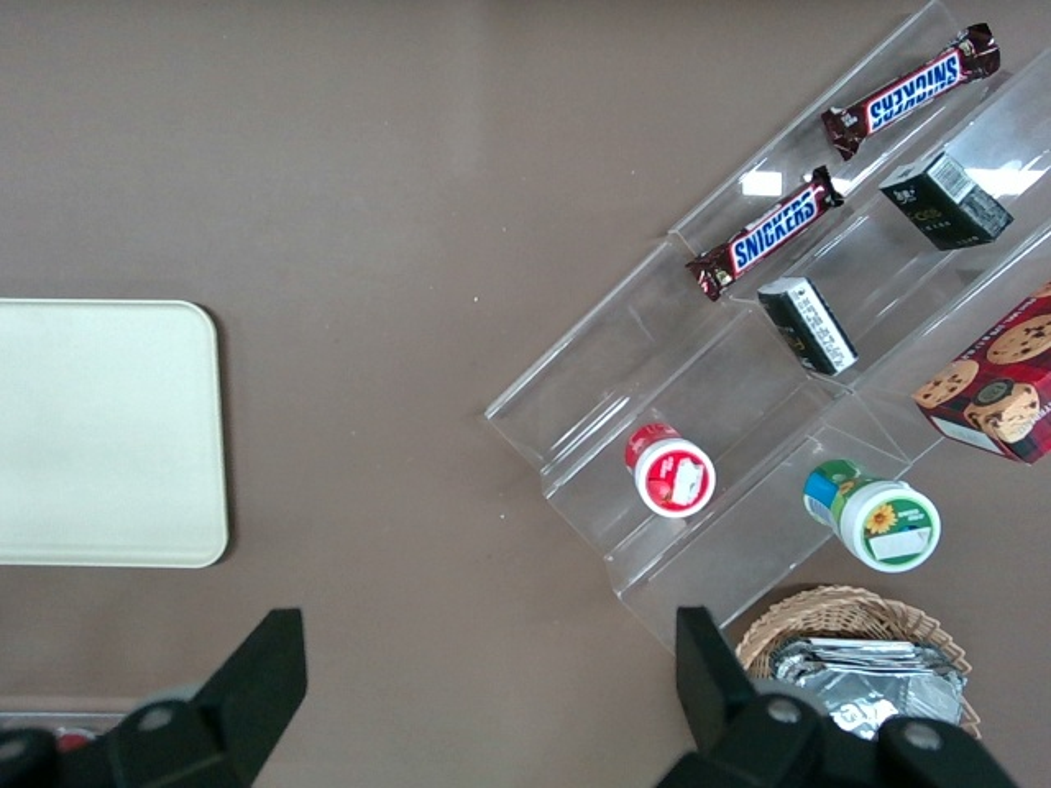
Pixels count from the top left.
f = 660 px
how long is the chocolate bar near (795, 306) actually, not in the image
Approximately 7.6 cm.

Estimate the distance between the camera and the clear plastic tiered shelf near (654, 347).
About 58.9 cm from the camera.

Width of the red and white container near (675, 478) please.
4.6 cm

